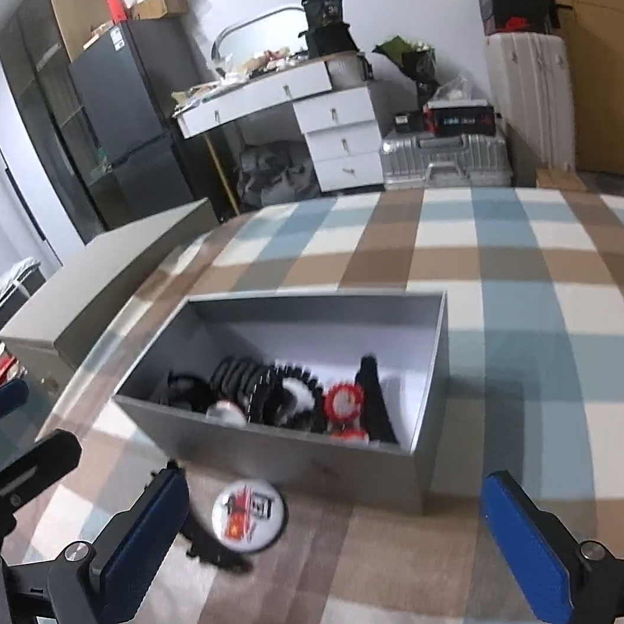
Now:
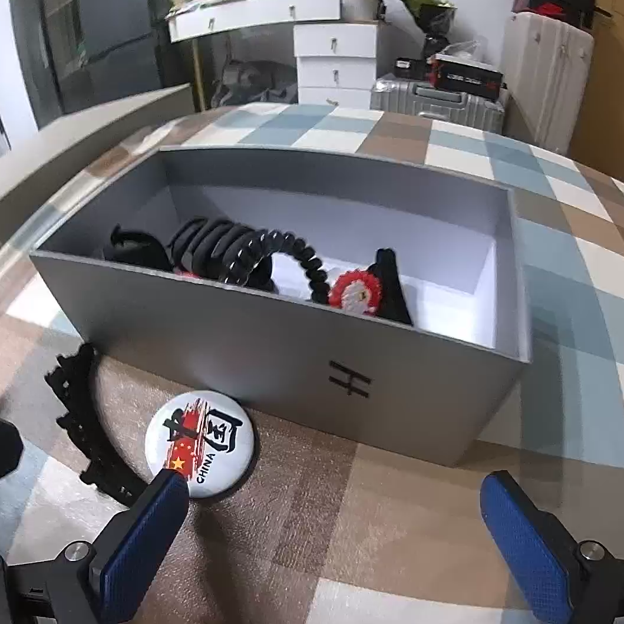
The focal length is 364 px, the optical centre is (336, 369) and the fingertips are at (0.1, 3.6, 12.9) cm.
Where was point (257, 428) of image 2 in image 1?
[285, 502]
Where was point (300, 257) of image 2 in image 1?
[301, 379]
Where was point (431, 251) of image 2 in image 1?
[404, 350]
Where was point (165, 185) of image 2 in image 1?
[201, 325]
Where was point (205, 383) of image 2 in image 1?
[249, 475]
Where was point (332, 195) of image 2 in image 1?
[325, 322]
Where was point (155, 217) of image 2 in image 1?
[197, 354]
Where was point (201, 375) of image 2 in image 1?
[246, 470]
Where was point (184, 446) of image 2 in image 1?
[237, 518]
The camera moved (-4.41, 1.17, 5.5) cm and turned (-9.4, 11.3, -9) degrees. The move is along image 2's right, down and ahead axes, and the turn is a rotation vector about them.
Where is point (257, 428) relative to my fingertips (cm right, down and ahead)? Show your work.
Same point in image 1: (285, 502)
Lens distortion: small
Corrected for the turn = (285, 502) rotated by (9.4, -11.3, 9) degrees = (197, 428)
Parallax in x = 197 - 257 = -60 px
Pixels from centre = 197 - 336 = -139 px
Depth = (focal length * move right - pixels from centre * move ahead) / parallax = (364 * (-4.41) - (-139) * 5.5) / (-60) = (-1605.24 - (-764.5)) / (-60) = -840.74 / (-60) = 14.0 cm
Right of the camera ~ -3.2 cm
Down from the camera ~ 2.4 cm
Offset = (right, down, depth) - fingertips = (-3.2, 2.4, 14.0) - (0.1, 3.6, 12.9) = (-3.3, -1.2, 1.1) cm
Between the fingers? maybe
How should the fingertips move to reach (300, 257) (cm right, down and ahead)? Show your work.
Same point in image 1: (301, 379)
Lens distortion: small
Corrected for the turn = (301, 379) rotated by (9.4, -11.3, 9) degrees = (229, 306)
Parallax in x = 229 - 300 = -71 px
Pixels from centre = 229 - 336 = -107 px
Depth = (focal length * move right - pixels from centre * move ahead) / parallax = (364 * (-4.41) - (-107) * 5.5) / (-71) = (-1605.24 - (-588.5)) / (-71) = -1016.74 / (-71) = 14.3 cm
Right of the camera ~ -1.5 cm
Down from the camera ~ -4.6 cm
Offset = (right, down, depth) - fingertips = (-1.5, -4.6, 14.3) - (0.1, 3.6, 12.9) = (-1.6, -8.2, 1.4) cm
Between the fingers? no
